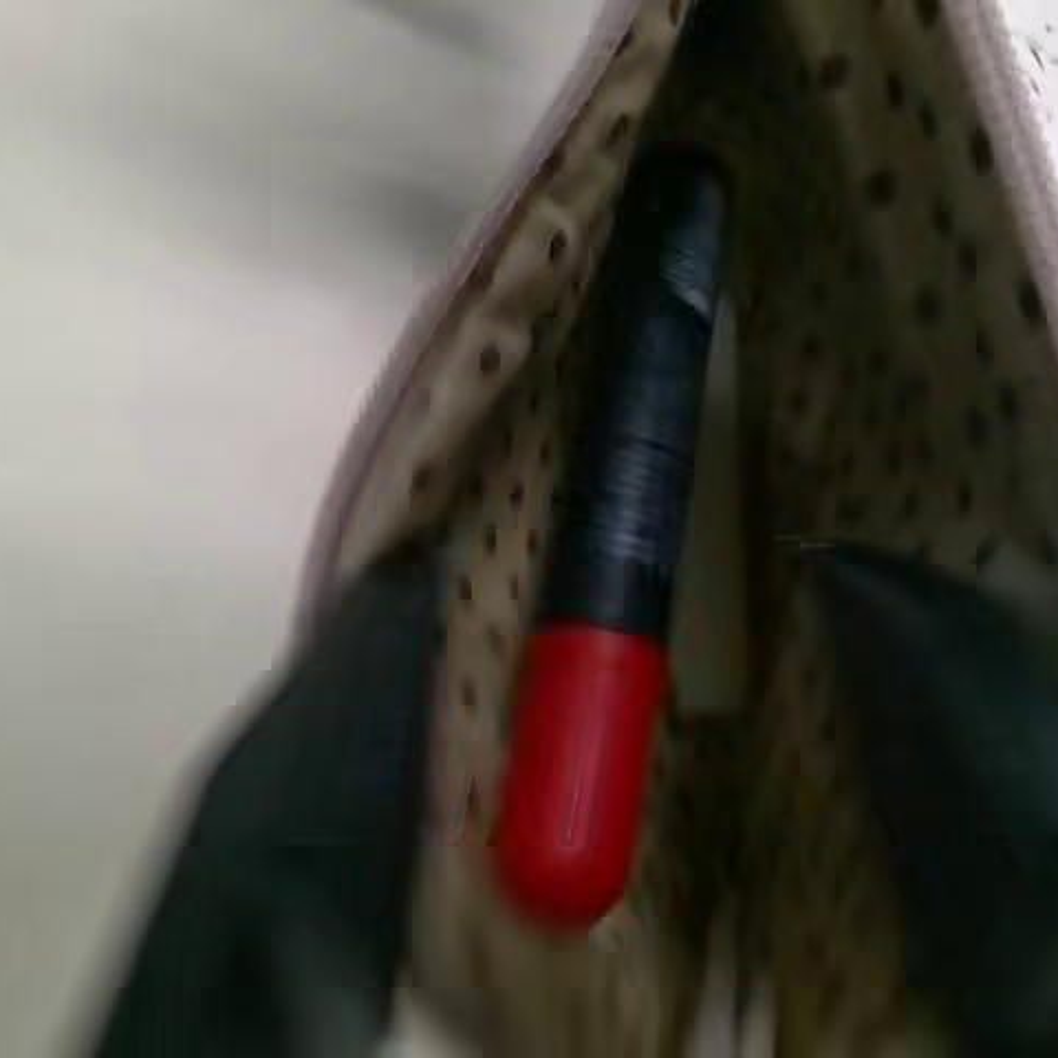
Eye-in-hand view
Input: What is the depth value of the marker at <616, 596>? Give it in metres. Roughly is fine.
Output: Roughly 0.14 m.
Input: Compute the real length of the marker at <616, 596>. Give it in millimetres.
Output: Estimated 125 mm.
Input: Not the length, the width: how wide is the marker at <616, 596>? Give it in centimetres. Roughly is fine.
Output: The marker at <616, 596>: about 2 cm.
